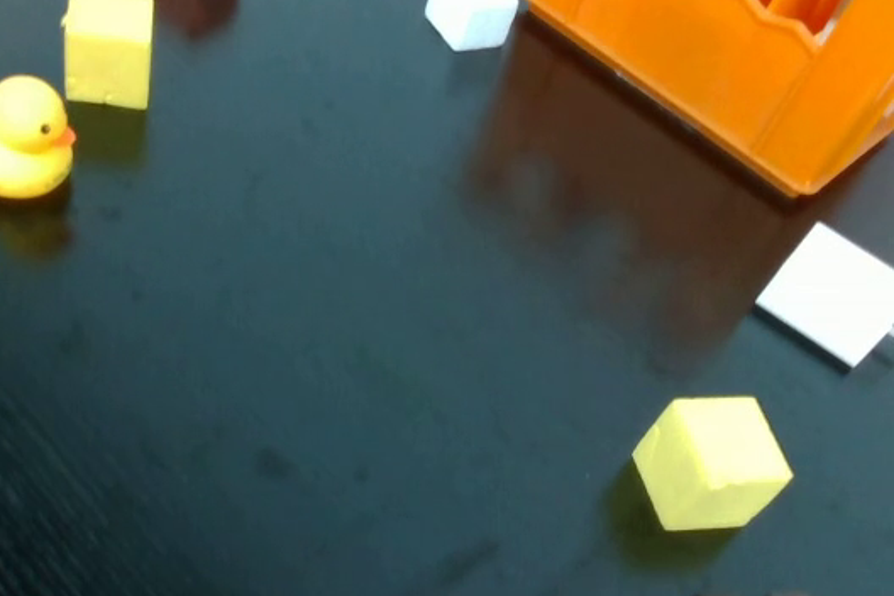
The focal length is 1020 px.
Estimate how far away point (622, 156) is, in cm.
52.0
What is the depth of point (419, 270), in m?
0.44
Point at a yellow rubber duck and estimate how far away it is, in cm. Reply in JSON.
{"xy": [9, 132], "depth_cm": 39.2}
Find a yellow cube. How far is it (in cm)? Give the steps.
Position in the image: (711, 461)
Opposite edges: (646, 492), (773, 433)
Apparent size = √((773 - 646)² + (492 - 433)²) = 140 px
Real size ≈ 5.0 cm
Depth = focal length × real size / apparent size = 1020 × 5.0 / 140 = 36.4 cm
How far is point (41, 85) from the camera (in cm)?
40.0
